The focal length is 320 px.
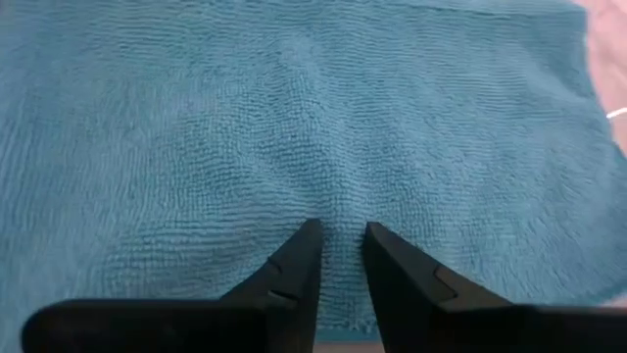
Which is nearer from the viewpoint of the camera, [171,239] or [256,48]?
[171,239]

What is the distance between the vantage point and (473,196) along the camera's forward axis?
4.85 inches

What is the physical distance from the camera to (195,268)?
9.8cm

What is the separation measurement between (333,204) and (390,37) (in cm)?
8.5

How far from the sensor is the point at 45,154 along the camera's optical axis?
10.3 cm

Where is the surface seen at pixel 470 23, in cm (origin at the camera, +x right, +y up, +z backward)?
(7.6, 7.6, -15.4)

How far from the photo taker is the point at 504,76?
0.15 metres

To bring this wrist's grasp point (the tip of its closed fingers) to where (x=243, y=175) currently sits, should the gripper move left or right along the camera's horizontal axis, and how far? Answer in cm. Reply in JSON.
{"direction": "left", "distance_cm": 3.5}

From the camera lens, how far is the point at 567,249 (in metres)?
0.12

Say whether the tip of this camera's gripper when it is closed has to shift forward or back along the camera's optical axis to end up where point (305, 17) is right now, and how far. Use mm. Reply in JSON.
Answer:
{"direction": "forward", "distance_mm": 29}

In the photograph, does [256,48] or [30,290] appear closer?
[30,290]

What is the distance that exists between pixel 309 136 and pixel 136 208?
62 millimetres

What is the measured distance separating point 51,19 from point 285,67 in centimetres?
8.7

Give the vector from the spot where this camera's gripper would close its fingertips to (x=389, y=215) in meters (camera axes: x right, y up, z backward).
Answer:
(0.016, 0.005, -0.005)

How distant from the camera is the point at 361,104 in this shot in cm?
12.9

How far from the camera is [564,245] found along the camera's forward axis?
12.5 cm

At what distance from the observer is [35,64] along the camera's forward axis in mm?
110

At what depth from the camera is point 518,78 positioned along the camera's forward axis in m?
0.15

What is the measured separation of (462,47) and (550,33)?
49 millimetres

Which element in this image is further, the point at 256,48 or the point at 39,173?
the point at 256,48

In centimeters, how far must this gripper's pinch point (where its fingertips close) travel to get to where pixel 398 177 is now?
2.9

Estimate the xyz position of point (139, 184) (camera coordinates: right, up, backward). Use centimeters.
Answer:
(-5.8, -0.2, -10.4)

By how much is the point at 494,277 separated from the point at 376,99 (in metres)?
0.08

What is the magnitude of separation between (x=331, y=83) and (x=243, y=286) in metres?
0.09

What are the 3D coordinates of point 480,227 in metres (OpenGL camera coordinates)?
(0.063, -0.019, -0.120)
